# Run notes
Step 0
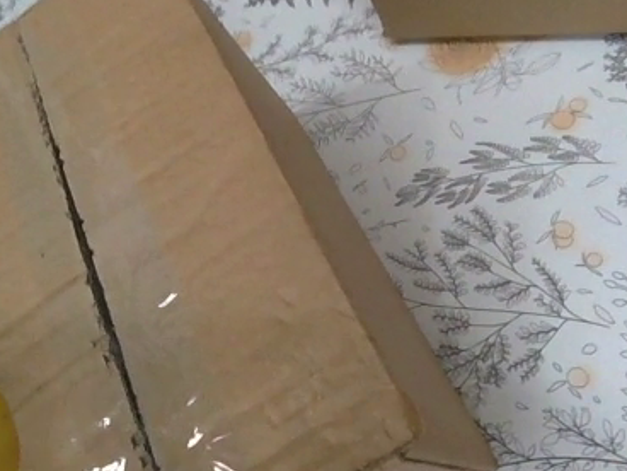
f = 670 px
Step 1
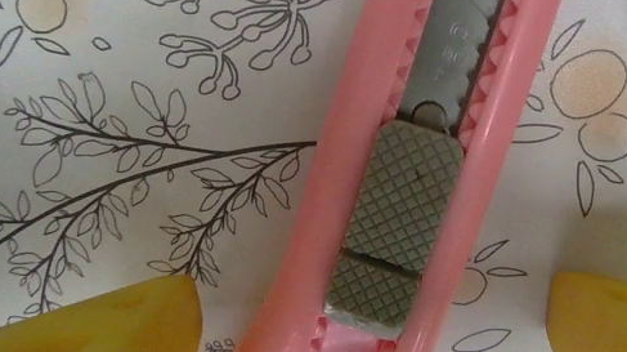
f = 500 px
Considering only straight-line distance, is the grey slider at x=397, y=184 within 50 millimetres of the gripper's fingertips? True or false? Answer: True
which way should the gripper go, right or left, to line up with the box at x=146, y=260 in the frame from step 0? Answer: left
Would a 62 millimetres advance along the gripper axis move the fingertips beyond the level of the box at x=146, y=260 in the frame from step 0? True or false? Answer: False
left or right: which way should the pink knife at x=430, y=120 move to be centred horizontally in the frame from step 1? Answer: left
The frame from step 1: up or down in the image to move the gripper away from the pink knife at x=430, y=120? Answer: down
